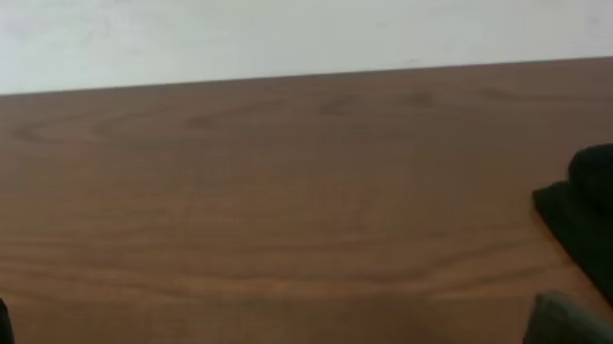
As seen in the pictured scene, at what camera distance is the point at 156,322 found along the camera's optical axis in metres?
0.311

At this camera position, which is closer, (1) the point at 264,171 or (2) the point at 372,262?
(2) the point at 372,262

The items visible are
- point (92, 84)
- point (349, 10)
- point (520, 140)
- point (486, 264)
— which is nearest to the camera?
point (486, 264)

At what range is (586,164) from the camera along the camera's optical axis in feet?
1.294

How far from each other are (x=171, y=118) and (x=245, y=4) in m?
0.145

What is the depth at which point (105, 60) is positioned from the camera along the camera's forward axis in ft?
1.912

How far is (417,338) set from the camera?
295mm

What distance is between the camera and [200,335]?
11.92 inches

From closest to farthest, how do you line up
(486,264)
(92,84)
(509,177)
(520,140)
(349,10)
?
(486,264) → (509,177) → (520,140) → (349,10) → (92,84)

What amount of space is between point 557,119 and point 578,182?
110 millimetres

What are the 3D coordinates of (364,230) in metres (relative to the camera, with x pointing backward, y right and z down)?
(-0.370, 0.039, 0.041)

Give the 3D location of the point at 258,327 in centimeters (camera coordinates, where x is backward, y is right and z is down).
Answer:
(-30.5, -2.9, 9.0)

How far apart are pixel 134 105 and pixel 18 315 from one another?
0.290m

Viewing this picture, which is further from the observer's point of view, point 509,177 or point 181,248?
point 509,177

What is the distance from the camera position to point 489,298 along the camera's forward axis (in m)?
0.315

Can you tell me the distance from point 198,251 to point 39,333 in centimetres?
11.1

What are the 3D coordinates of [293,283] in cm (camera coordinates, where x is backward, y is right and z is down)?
(-33.2, -0.9, 7.0)

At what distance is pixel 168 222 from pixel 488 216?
230 mm

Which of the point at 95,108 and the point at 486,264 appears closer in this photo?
the point at 486,264

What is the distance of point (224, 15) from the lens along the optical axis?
0.552 meters

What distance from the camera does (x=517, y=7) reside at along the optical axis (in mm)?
545

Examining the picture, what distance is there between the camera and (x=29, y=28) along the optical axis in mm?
562

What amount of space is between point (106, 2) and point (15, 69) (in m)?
0.152
